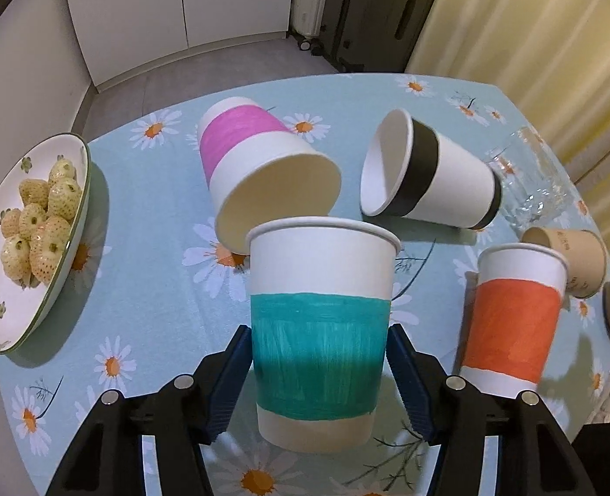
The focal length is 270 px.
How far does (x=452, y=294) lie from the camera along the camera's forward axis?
174 millimetres

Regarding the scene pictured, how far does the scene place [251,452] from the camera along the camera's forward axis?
0.404ft

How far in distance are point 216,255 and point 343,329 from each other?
0.109m

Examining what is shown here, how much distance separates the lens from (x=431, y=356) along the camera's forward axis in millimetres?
88

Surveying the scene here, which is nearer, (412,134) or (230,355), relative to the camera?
(230,355)

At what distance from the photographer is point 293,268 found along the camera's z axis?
97 mm

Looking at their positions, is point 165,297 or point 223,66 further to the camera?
point 223,66

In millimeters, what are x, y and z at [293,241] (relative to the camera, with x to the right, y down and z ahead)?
(-4, -3, 99)

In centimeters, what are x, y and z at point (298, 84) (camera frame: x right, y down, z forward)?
(-1.0, -17.6, 25.4)

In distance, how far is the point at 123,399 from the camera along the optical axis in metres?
0.063

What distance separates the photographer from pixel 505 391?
10.1 cm

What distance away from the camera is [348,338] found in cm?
9.2

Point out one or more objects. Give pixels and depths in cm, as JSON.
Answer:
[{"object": "teal-banded cup", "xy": [320, 333], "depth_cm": 9.1}]

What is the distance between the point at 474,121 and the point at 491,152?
57 mm

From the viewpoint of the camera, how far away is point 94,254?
0.161 meters

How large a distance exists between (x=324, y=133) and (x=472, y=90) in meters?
0.305

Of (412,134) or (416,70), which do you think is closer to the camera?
(412,134)

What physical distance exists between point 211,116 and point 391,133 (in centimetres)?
12.0
